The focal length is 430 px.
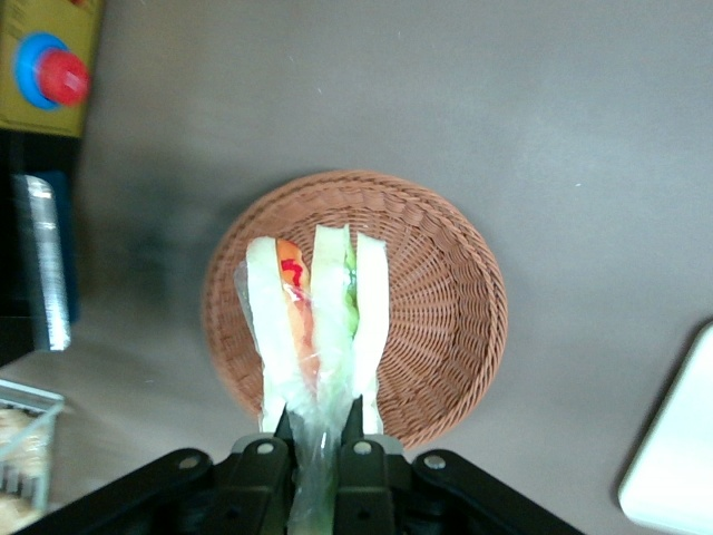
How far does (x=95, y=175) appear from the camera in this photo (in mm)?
445

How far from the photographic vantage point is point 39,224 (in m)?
0.348

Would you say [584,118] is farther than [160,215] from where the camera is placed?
No

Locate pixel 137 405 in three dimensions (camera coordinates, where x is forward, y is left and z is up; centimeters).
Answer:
(51.7, 26.7, -15.8)

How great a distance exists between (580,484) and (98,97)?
2.227 ft

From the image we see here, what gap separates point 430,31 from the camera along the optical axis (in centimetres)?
39.4

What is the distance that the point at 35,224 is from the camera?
0.346 metres

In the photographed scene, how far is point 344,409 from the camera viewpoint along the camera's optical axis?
13.5 cm

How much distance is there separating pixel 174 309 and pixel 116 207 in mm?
123

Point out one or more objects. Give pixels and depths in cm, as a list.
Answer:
- cream-beige tray (677,463): 49.0 cm
- reddish-brown wicker basket (441,301): 44.5 cm
- wrapped sandwich (318,329): 14.7 cm

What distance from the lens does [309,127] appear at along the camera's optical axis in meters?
0.421

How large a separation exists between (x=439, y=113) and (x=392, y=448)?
358mm

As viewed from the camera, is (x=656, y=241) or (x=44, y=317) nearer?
(x=44, y=317)

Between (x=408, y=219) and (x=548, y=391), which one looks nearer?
(x=408, y=219)

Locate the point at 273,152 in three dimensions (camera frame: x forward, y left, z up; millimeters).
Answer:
(429, 86, 121)

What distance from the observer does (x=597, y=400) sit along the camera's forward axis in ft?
1.580

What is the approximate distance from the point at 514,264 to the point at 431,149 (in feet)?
0.476

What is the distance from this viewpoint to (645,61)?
390 millimetres
